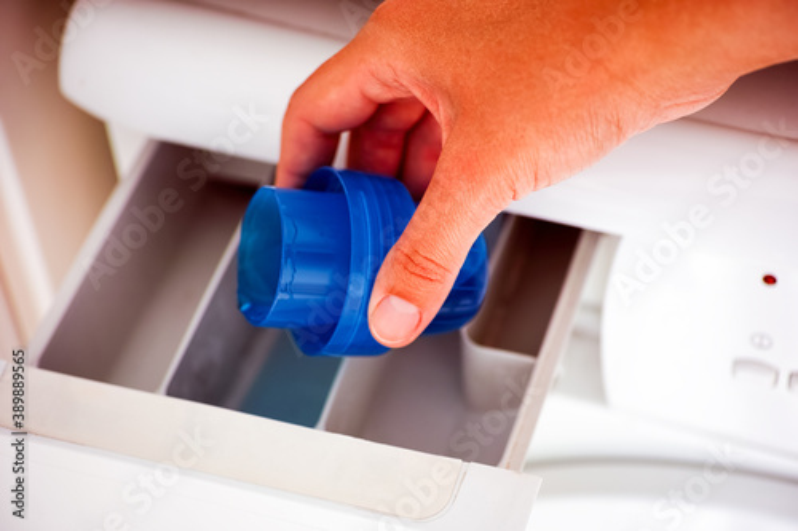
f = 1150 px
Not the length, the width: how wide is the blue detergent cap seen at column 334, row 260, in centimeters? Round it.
6 cm
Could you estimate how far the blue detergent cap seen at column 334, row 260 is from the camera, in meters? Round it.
0.35 m
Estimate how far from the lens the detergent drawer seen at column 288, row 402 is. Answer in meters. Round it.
0.44 m
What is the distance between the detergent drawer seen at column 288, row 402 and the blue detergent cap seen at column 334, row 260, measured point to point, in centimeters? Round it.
10 cm
